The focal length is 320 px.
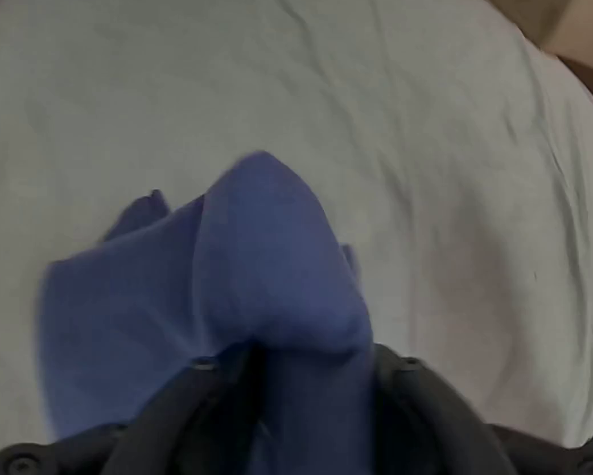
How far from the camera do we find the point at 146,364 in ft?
0.631

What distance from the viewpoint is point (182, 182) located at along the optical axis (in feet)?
0.861

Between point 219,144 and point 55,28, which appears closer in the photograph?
point 219,144

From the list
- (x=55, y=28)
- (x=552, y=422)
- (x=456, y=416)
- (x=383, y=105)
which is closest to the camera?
(x=456, y=416)

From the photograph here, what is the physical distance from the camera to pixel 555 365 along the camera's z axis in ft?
0.716

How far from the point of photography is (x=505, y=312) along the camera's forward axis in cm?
23.7

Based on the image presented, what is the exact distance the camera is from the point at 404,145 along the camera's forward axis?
299 millimetres

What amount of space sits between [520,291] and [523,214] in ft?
0.284

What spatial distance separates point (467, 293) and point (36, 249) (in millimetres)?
371

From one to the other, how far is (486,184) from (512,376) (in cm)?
18.8

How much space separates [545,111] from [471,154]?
214 mm

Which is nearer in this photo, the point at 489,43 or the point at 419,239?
the point at 419,239

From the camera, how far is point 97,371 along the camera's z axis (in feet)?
0.625

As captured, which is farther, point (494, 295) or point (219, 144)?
point (219, 144)

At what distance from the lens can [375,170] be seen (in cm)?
28.3

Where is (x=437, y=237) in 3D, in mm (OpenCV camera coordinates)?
(121, 1, 261)

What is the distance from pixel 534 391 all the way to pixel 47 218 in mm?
453

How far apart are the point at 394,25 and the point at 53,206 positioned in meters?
0.500

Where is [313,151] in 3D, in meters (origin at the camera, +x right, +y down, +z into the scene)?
(0.015, -0.078, 0.286)

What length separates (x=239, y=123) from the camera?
0.293m

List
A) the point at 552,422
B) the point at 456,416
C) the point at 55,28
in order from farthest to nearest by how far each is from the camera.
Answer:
the point at 55,28, the point at 552,422, the point at 456,416

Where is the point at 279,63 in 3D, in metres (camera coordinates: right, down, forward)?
(-0.022, -0.199, 0.335)

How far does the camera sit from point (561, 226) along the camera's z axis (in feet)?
0.913
